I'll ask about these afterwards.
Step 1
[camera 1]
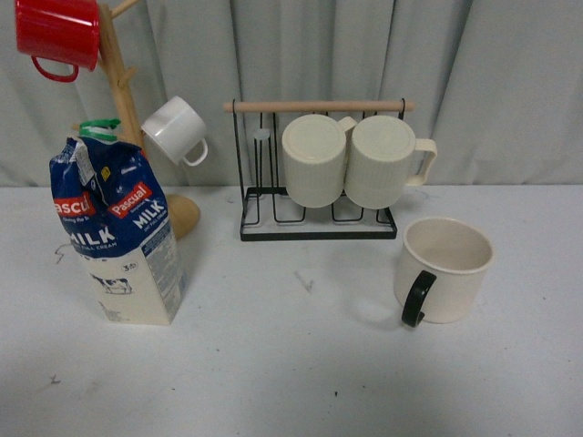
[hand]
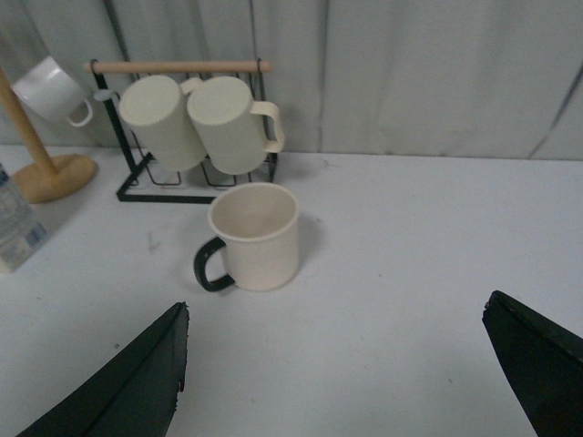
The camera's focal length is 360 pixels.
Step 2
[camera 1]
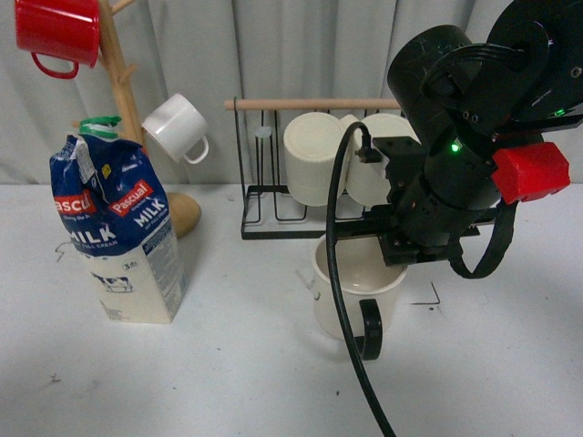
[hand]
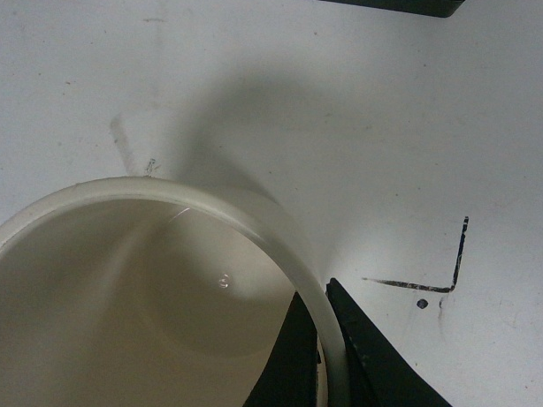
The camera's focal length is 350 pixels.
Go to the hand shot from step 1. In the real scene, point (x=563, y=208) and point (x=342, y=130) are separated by thirty-two centimetres, point to point.
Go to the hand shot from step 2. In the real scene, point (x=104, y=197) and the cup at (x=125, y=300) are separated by eight centimetres, point to point.
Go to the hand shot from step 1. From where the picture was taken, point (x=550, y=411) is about eight centimetres away.
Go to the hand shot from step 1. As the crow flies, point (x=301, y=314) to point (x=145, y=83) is thirty-two centimetres.
